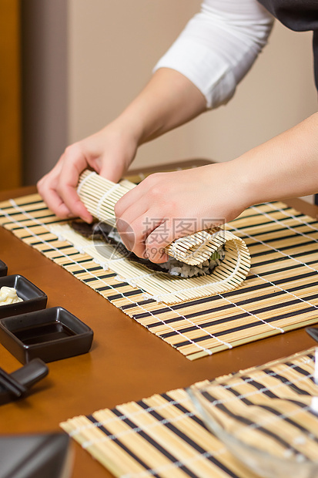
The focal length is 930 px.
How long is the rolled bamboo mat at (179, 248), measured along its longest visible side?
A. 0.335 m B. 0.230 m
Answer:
B.
